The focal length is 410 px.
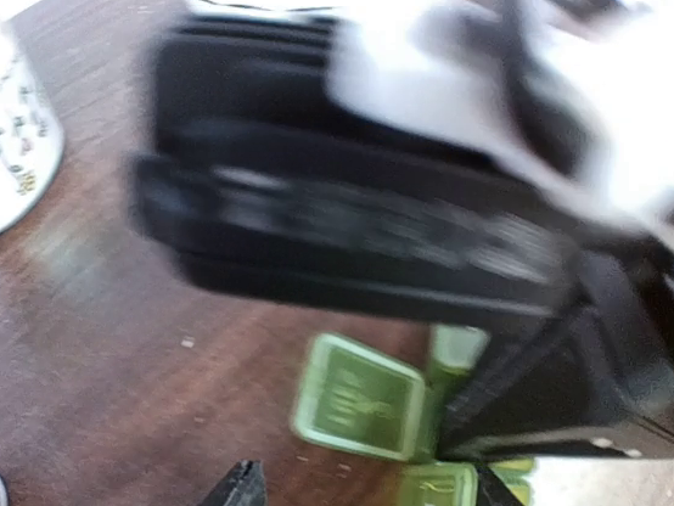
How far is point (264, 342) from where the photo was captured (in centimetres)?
14.4

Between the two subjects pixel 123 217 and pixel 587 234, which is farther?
pixel 123 217

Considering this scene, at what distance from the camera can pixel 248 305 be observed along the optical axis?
0.150 m

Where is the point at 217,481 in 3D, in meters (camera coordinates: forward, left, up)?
(0.119, 0.041, -0.076)

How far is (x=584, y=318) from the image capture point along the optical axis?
6.5 centimetres

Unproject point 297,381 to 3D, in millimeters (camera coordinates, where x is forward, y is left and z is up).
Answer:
(138, 14, -45)

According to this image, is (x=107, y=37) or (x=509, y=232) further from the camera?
(x=107, y=37)

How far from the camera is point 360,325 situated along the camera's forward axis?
149mm

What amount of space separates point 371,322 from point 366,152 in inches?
4.95

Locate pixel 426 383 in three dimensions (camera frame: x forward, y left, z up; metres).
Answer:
(0.119, -0.027, -0.040)

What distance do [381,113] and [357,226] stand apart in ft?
0.035

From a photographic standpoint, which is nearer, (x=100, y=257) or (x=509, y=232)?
(x=509, y=232)

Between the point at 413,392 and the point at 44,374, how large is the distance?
0.459ft

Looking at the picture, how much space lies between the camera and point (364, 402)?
10.5cm

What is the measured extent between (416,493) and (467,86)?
10.9cm

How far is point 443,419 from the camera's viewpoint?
11.0 cm

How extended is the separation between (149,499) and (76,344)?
66 mm

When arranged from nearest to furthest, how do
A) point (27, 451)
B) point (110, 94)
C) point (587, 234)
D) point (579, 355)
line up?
1. point (587, 234)
2. point (579, 355)
3. point (27, 451)
4. point (110, 94)

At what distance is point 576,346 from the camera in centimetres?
6.5

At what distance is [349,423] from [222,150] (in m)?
0.088

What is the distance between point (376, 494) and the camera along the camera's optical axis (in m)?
0.121

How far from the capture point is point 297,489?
120 millimetres

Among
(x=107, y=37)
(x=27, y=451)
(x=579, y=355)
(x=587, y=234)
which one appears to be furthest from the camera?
(x=107, y=37)
